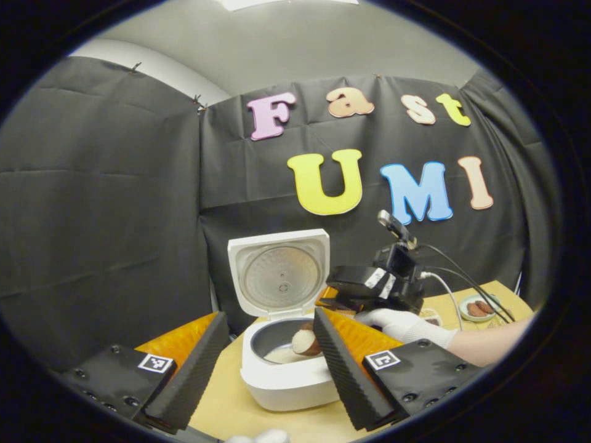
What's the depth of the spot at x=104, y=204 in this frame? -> 45.9 cm
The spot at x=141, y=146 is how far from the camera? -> 62.1 cm
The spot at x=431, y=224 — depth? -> 79.6 cm
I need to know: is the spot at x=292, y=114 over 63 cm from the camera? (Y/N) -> Y
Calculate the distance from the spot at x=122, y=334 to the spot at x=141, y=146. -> 92.4 cm
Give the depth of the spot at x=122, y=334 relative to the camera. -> 39.9 cm
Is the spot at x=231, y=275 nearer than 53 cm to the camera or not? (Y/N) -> N
